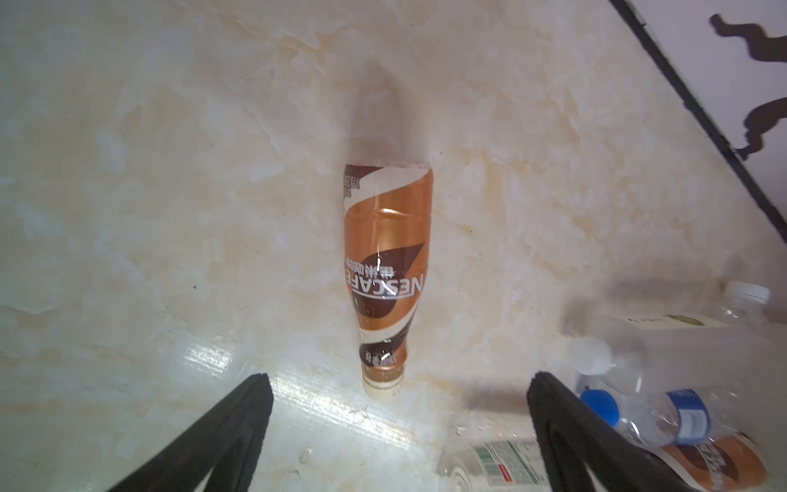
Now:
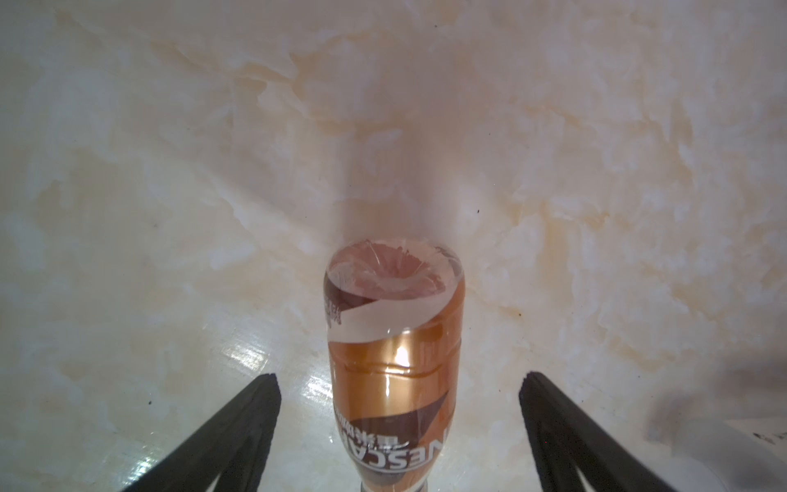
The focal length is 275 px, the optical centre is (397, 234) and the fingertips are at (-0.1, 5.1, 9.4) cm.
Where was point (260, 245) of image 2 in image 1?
[288, 166]
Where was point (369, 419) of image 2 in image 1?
[374, 255]
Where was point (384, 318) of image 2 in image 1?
[389, 178]
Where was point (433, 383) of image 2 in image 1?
[416, 231]
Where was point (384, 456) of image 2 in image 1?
[383, 283]
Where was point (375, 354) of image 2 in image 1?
[380, 204]
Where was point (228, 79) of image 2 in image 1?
[272, 45]
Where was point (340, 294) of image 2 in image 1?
[358, 169]
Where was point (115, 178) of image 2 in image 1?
[185, 108]
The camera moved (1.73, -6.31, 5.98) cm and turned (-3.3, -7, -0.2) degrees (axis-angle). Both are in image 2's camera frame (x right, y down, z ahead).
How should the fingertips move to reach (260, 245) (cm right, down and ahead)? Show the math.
Match in image 1: (288, 166)
Lens distortion: small
With the camera's turn undone = (288, 166) rotated by (3.3, 7, 0.2) degrees = (324, 152)
Disparity in y = 152 − 245 = -93 px
Pixels from centre = 152 − 234 = -82 px
Depth = (focal length × move down − pixels from centre × move ahead) ÷ disparity = (275 × (-6.31) − (-82) × 5.98) ÷ (-93) = (-1735.25 − (-490.36)) ÷ (-93) = -1244.89 ÷ (-93) = 13.4 cm
Right of the camera = (x − centre x) × depth ÷ focal length = (260 − 397) × 13.4 ÷ 275 = -6.7 cm
Down from the camera = (y − centre y) × depth ÷ focal length = (245 − 234) × 13.4 ÷ 275 = 0.5 cm
Offset = (right, down, depth) − fingertips = (-6.7, 0.5, 13.4) − (-0.1, 5.1, 9.4) = (-6.6, -4.6, 4.0) cm
Would the fingertips close on that exact spot? no
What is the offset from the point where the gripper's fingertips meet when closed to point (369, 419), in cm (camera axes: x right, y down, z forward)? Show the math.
Match in image 1: (374, 255)
Lens distortion: small
With the camera's turn undone = (374, 255) rotated by (3.3, 7, 0.2) degrees = (408, 239)
Disparity in y = 239 − 419 = -180 px
Pixels from centre = 239 − 234 = 5 px
Depth = (focal length × move down − pixels from centre × move ahead) ÷ disparity = (275 × (-6.31) − 5 × 5.98) ÷ (-180) = (-1735.25 − 29.9) ÷ (-180) = -1765.15 ÷ (-180) = 9.8 cm
Right of the camera ≈ -1.0 cm
Down from the camera ≈ 6.2 cm
Offset = (right, down, depth) − fingertips = (-1.0, 6.2, 9.8) − (-0.1, 5.1, 9.4) = (-0.9, 1.1, 0.4) cm
Would the fingertips close on that exact spot? maybe
